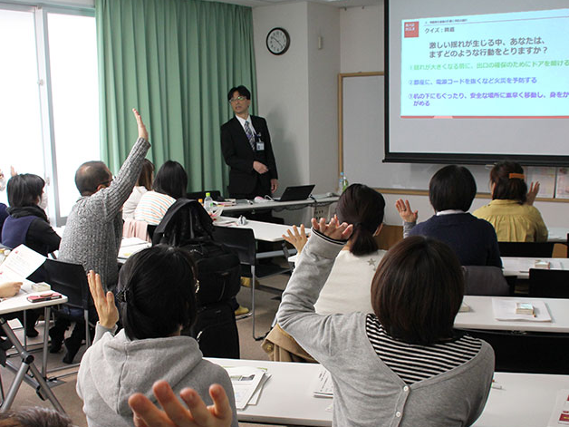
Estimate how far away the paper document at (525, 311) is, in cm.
323.2
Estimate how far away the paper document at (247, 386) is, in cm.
251.2
